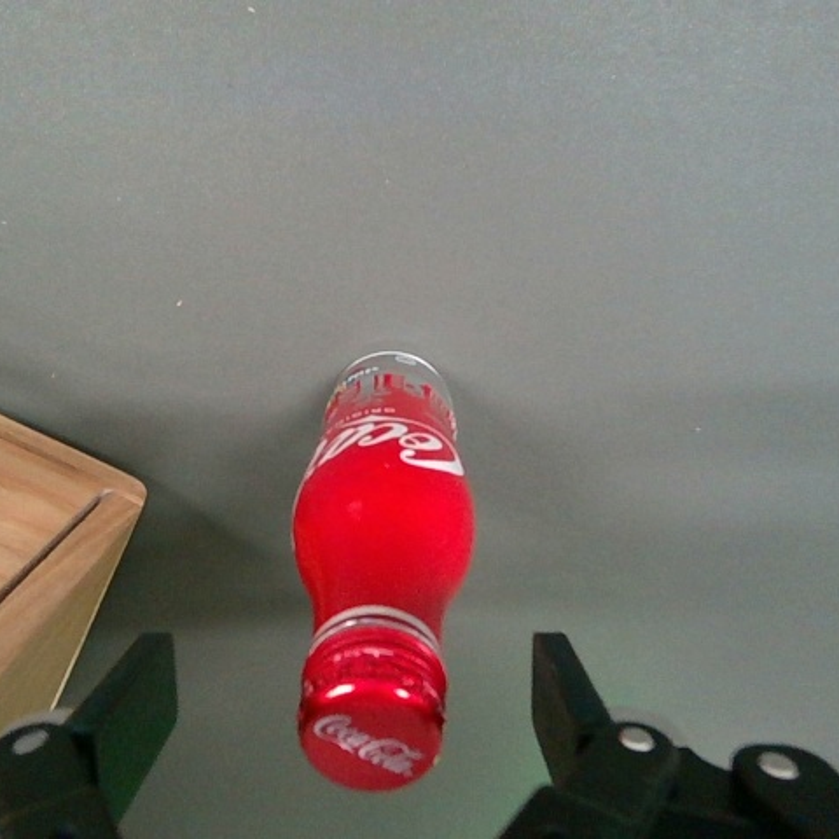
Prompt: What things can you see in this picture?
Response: A Coca-Cola bottle, the corner of a wooden object, and black gripper fingers on a grey surface

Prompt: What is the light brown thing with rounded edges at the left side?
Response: The corner of a wooden object, possibly a box or tray

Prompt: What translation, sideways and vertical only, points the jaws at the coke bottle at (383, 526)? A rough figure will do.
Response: Right by 1 cm / up by 3 cm

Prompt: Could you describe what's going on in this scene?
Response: A red Coca-Cola bottle with a shiny red cap stands on a plain grey surface, seen from above. The corner of a wooden object pokes in from the left, and two black gripper fingers are visible at the bottom, on either side of the bottle's cap.

